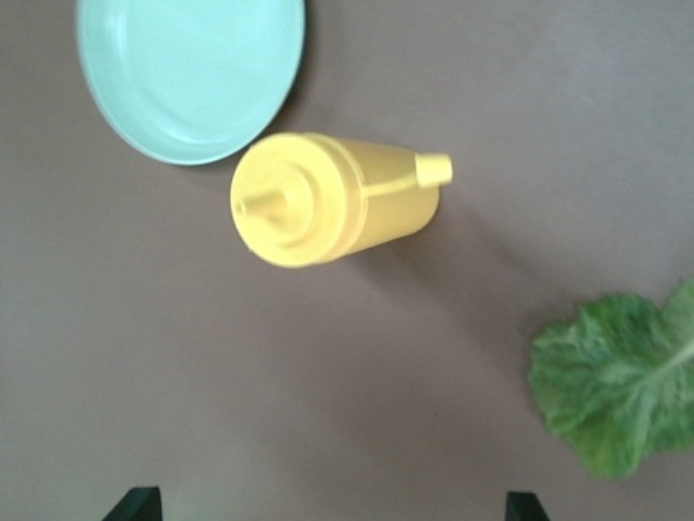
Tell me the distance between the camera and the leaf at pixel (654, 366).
about 354mm

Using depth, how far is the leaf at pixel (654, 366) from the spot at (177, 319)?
about 381mm

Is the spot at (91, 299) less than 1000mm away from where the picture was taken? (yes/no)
yes

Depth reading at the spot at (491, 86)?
about 387mm

